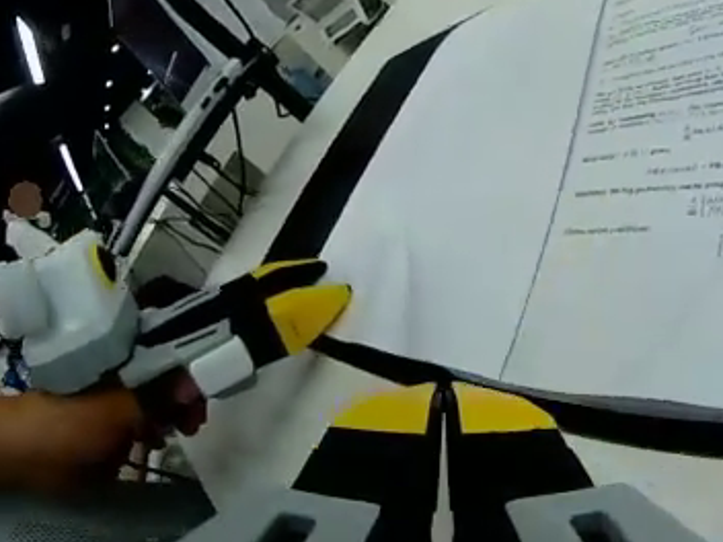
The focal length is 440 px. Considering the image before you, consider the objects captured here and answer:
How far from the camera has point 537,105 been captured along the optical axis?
189 mm

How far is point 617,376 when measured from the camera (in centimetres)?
9.9

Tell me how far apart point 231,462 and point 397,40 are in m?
0.484

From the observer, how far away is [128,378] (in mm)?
188

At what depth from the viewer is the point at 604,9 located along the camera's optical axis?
18.0cm

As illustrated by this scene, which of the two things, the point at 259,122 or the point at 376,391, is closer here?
the point at 376,391

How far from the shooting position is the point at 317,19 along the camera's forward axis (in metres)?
2.965

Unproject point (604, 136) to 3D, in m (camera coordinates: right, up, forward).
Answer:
(0.093, 0.050, 0.142)

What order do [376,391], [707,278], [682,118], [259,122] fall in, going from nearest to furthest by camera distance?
1. [707,278]
2. [682,118]
3. [376,391]
4. [259,122]

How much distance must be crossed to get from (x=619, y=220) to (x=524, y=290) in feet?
0.131

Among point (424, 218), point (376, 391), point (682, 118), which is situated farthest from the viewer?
point (424, 218)

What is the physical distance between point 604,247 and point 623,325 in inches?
1.16

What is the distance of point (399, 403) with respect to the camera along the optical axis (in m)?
0.104

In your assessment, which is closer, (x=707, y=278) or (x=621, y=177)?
(x=707, y=278)

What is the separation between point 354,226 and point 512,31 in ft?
0.577

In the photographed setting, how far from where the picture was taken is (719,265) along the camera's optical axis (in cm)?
8.7

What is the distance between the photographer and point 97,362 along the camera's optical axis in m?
0.184

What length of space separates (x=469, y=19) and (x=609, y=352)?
0.362 m

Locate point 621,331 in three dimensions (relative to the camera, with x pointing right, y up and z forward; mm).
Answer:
(70, -19, 104)

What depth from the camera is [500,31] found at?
27.0 centimetres

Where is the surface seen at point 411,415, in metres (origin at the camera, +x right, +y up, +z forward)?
(0.010, -0.034, 0.096)

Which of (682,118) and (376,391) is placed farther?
(376,391)

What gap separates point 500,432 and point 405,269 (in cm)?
12.4
